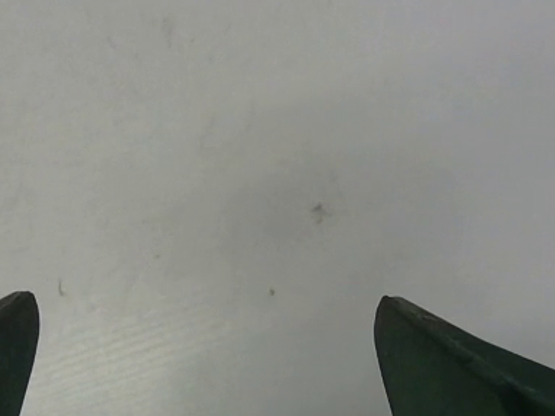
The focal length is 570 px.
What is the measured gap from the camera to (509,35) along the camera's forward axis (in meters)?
0.35

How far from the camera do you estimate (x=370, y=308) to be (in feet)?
0.97

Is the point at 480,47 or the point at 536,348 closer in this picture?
the point at 536,348

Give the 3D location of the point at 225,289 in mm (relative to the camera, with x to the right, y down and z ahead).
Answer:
(-28, 42, 296)

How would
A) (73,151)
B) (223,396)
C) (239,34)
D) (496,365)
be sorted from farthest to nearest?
(239,34), (73,151), (223,396), (496,365)

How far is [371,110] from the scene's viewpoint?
0.33 metres

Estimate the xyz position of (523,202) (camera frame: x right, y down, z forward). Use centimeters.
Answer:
(13.0, -0.3, 31.8)

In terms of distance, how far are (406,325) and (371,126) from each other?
21.1 cm

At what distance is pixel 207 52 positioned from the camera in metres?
0.34

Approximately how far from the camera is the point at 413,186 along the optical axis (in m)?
0.32

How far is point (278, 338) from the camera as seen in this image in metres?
0.29

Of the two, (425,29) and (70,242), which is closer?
(70,242)

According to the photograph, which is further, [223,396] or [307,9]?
[307,9]

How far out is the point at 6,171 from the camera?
0.31m

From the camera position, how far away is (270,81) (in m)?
0.33

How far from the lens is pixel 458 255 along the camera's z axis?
0.31 metres

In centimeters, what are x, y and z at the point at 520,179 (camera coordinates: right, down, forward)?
(13.0, -1.5, 32.1)

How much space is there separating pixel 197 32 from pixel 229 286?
152mm

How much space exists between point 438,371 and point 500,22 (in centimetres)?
29.2

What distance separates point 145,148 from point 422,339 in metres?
0.23

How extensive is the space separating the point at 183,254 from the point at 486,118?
7.22 inches

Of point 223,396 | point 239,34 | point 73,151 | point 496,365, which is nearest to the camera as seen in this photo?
point 496,365

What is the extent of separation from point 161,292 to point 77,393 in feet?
0.22
